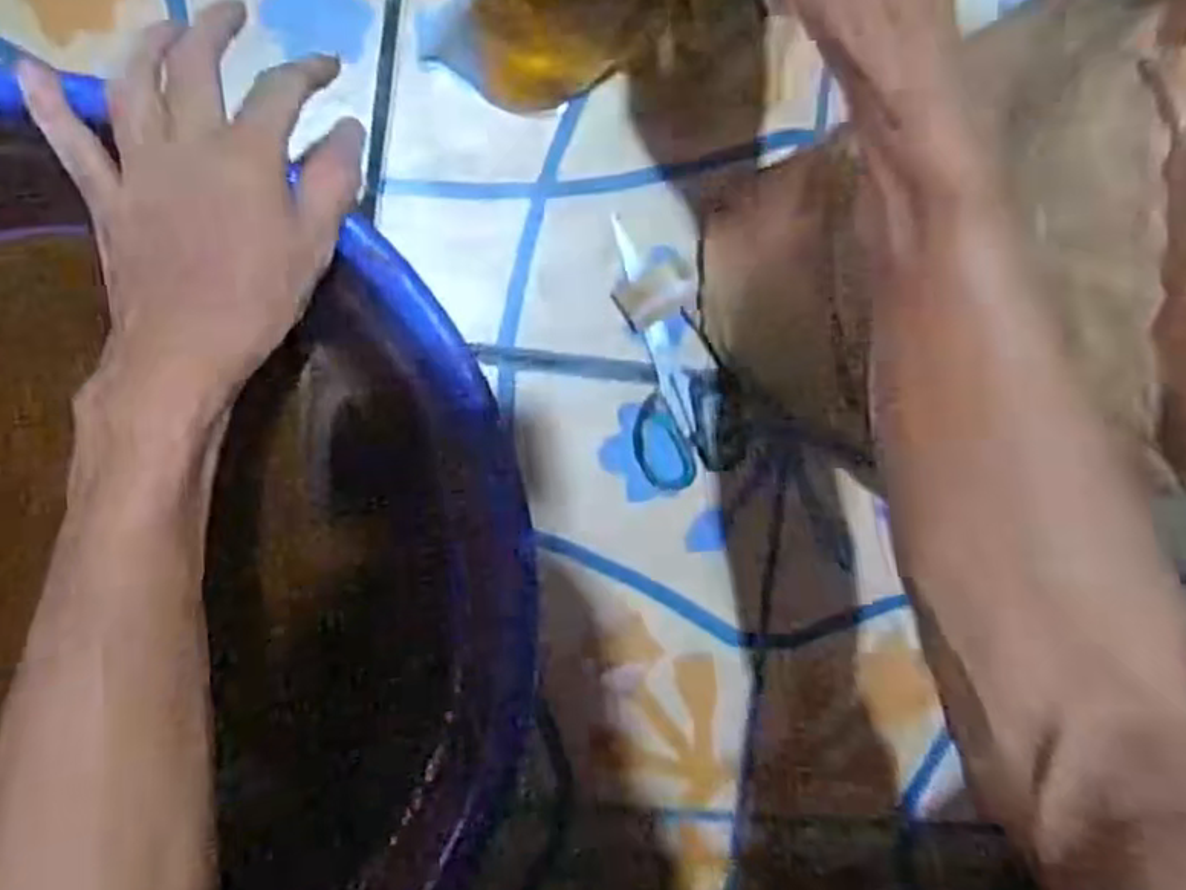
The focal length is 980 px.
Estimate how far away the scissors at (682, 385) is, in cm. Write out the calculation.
Opposite edges: (616, 216), (688, 483)
Physical size parallel to the image plane ≈ 15.7 cm
Apparent size = √((688 − 616)² + (483 − 216)²) = 277 px
Depth = focal length × physical size ÷ apparent size = 980 × 15.7 ÷ 277 = 55.5 cm
